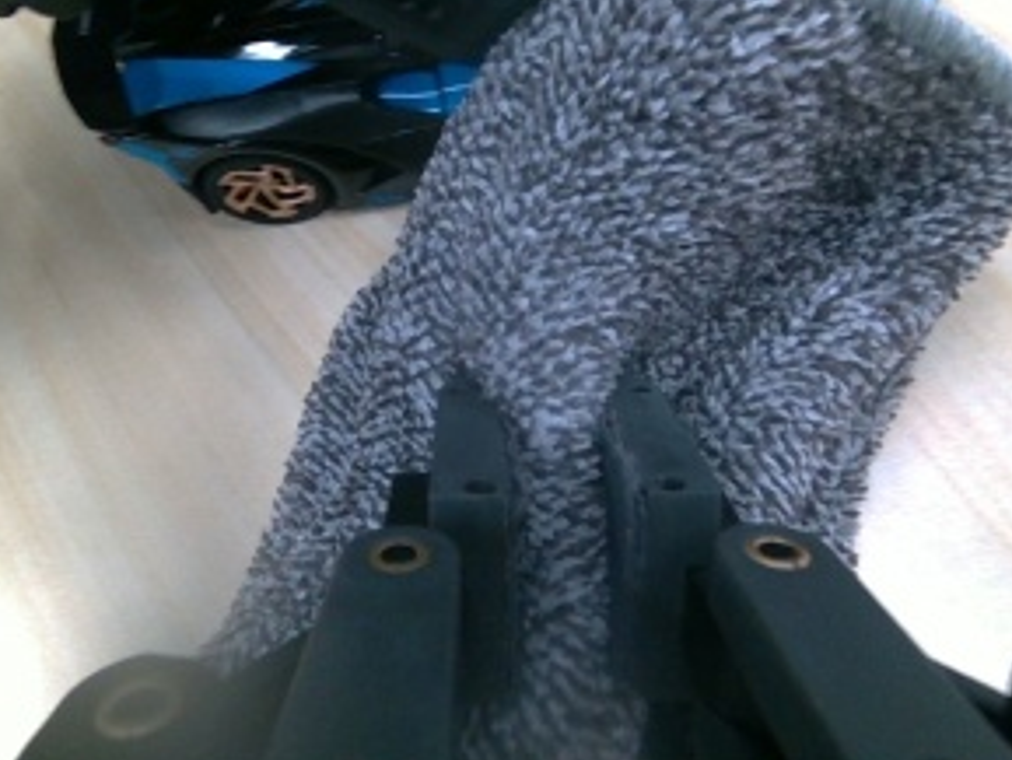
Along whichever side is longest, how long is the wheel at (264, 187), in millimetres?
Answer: 22
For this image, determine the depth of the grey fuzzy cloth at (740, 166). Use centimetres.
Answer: 7.7
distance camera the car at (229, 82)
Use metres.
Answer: 0.126
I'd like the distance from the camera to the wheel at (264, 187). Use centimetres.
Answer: 13.7
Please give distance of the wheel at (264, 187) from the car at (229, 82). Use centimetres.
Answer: 1.8
